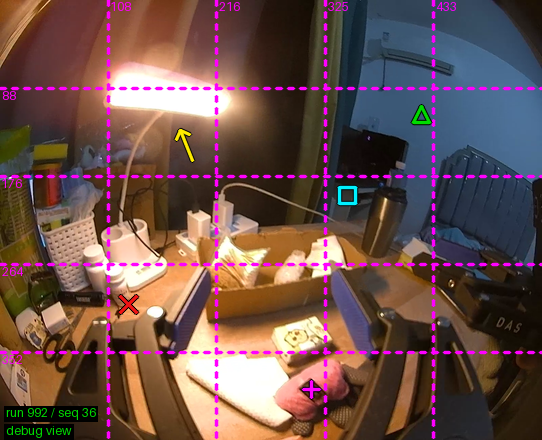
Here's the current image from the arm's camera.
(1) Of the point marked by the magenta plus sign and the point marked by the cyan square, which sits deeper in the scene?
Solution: The point marked by the cyan square
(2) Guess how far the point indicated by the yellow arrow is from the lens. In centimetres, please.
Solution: 63.6 cm
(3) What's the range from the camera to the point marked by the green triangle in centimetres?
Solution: 143.4 cm
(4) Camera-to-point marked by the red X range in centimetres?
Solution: 23.2 cm
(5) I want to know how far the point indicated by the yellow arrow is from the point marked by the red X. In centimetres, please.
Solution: 60.5 cm
